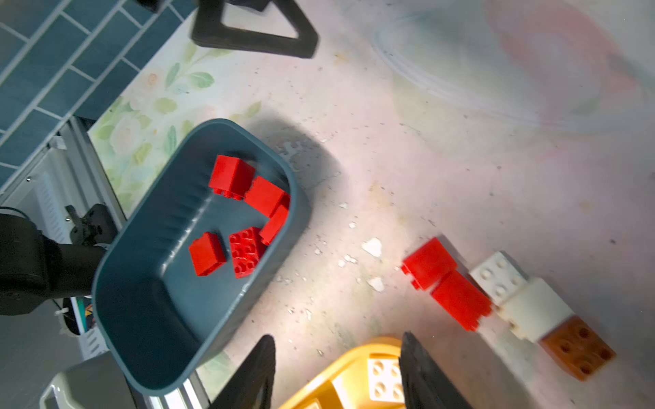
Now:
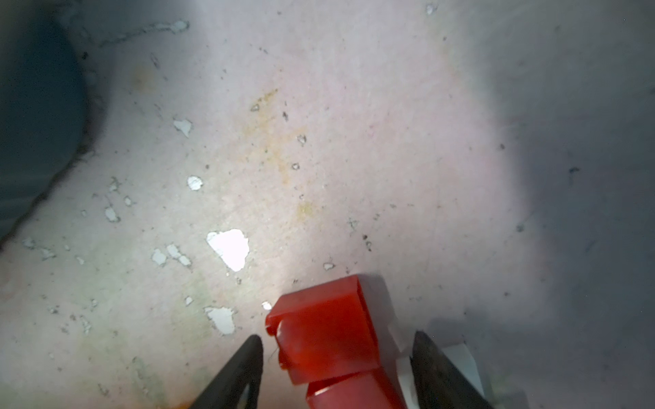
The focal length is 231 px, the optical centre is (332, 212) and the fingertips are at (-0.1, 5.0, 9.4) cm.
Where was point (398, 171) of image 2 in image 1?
[433, 192]
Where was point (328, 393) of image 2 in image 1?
[441, 289]
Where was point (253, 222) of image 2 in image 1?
[381, 232]
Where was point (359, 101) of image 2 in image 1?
[408, 174]
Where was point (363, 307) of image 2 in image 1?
[441, 244]
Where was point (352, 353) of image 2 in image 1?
[445, 265]
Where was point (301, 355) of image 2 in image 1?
[423, 273]
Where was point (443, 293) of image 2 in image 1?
[474, 232]
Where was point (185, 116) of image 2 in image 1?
[343, 201]
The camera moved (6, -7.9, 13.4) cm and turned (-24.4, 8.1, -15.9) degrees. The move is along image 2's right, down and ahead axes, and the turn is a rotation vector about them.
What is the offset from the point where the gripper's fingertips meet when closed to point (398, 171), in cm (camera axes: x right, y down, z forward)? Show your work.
Match in image 1: (433, 192)
Lens distortion: small
With the camera's turn undone = (433, 192) rotated by (24.4, -8.1, 15.9) degrees = (420, 115)
Shift in y = 115 - 171 = -56 px
Pixels from centre = 115 - 212 = -97 px
Depth = (focal length × move down - pixels from centre × move ahead) / shift = (231 × (-7.9) - (-97) × 13.4) / (-56) = (-1824.9 - (-1299.8)) / (-56) = -525.1 / (-56) = 9.4 cm
Right of the camera ≈ 2.7 cm
Down from the camera ≈ -1.5 cm
From the fingertips = (right, down, depth) - fingertips = (2.7, -1.5, 9.4) - (-0.1, 5.0, 9.4) = (2.8, -6.5, 0.0) cm
Between the fingers? no
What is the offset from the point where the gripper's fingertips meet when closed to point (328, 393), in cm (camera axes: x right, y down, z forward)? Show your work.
Match in image 1: (441, 289)
Lens distortion: small
With the camera's turn undone = (441, 289) rotated by (24.4, -8.1, 15.9) degrees = (388, 207)
Shift in y = 207 - 393 = -186 px
Pixels from centre = 207 - 212 = -5 px
Depth = (focal length × move down - pixels from centre × move ahead) / shift = (231 × (-7.9) - (-5) × 13.4) / (-186) = (-1824.9 - (-67)) / (-186) = -1757.9 / (-186) = 9.5 cm
Right of the camera ≈ -0.2 cm
Down from the camera ≈ 7.0 cm
From the fingertips = (right, down, depth) - fingertips = (-0.2, 7.0, 9.5) - (-0.1, 5.0, 9.4) = (-0.1, 2.0, 0.1) cm
Between the fingers? maybe
